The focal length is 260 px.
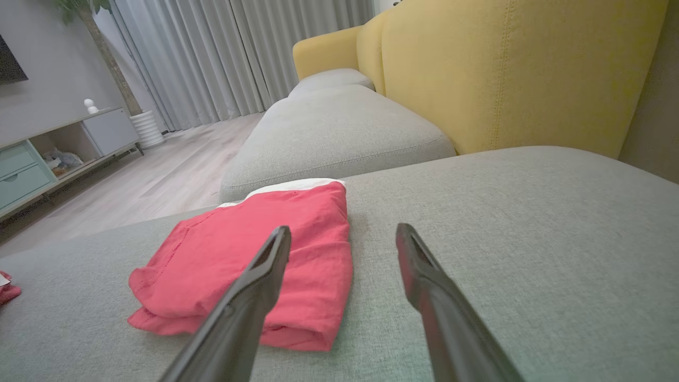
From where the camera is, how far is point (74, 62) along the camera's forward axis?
2319mm

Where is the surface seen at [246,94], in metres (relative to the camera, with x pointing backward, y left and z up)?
(-3.360, 1.200, 1.527)

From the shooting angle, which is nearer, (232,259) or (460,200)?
(232,259)

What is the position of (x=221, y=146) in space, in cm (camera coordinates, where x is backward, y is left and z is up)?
(-229.0, 104.0, 57.6)

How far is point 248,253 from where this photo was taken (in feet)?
0.693

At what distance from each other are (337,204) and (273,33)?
11.750 ft

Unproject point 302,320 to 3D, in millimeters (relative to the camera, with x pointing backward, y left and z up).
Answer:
(-158, 23, -66)

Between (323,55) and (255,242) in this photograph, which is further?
(323,55)

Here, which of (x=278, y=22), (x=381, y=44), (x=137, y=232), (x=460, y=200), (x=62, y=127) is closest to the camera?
(x=460, y=200)

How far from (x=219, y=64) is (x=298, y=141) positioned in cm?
331.6

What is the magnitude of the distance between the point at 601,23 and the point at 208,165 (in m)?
2.010

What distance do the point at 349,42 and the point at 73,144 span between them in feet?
8.265

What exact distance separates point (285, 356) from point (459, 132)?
0.586 meters

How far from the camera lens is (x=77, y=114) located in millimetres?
2293

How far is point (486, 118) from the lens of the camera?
0.503 metres

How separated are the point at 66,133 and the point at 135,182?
86.2 centimetres

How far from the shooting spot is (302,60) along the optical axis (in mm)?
2512

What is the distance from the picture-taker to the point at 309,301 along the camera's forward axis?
16.9 cm

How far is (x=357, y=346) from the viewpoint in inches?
6.44

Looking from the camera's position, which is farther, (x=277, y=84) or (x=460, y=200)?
(x=277, y=84)

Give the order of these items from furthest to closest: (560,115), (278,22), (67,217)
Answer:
(278,22)
(67,217)
(560,115)

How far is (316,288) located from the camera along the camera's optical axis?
0.178 metres

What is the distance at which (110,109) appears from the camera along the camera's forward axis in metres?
2.280
